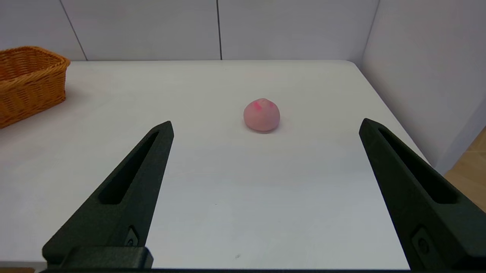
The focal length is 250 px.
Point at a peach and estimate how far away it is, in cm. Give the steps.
Position in the image: (261, 115)
Endpoints: (243, 115), (280, 115)
Size in pixels = 280 - 243 = 37 px
Actual size: about 6.1 cm
Depth = focal length * actual size / size in pixels = 250 * 6.1 / 37 = 41.2 cm
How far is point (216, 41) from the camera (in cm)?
63.7
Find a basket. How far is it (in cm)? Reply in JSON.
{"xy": [28, 81], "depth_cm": 43.1}
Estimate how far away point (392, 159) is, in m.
0.096
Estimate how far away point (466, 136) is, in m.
0.321
